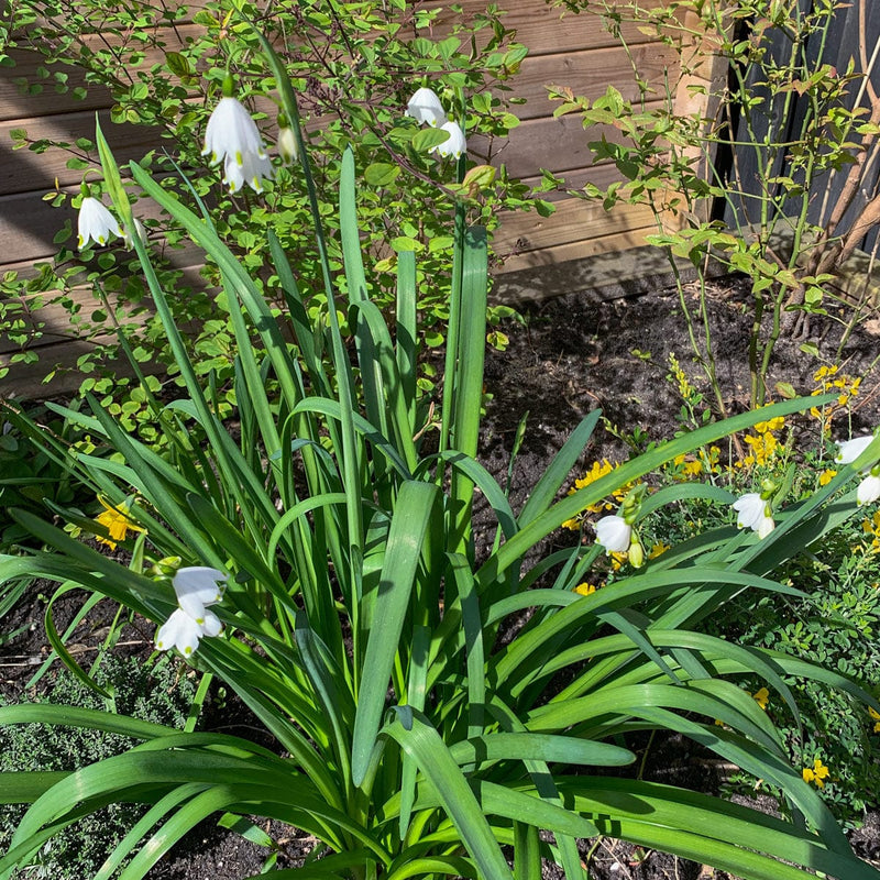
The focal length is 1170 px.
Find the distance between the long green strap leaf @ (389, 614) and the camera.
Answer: Looking through the camera, the long green strap leaf @ (389, 614) is about 0.60 m away.
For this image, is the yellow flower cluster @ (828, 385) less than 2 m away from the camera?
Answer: yes
